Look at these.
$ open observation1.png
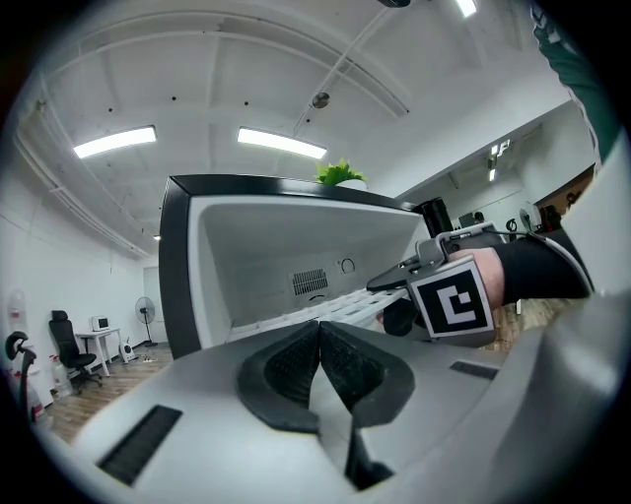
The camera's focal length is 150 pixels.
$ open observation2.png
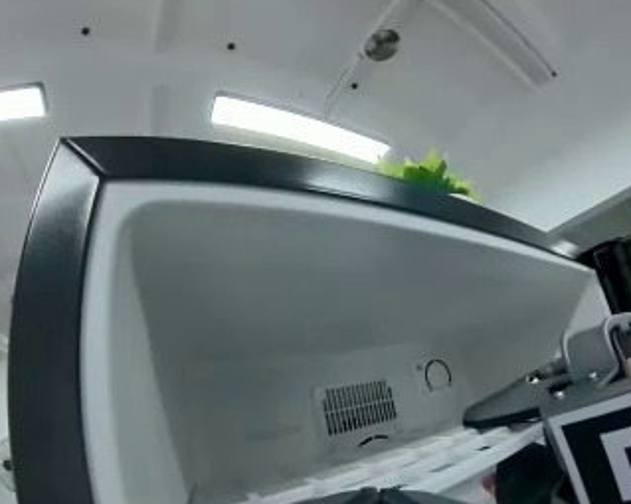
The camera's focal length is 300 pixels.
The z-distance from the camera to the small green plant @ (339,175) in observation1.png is 317 millimetres.
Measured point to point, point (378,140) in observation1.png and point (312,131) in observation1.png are 1284 millimetres apart.
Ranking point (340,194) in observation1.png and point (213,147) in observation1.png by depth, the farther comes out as point (213,147) in observation1.png.
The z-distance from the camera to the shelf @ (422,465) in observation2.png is 123 millimetres.
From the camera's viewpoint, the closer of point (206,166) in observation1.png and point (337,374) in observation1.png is point (337,374) in observation1.png.
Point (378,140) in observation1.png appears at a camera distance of 2391 millimetres.
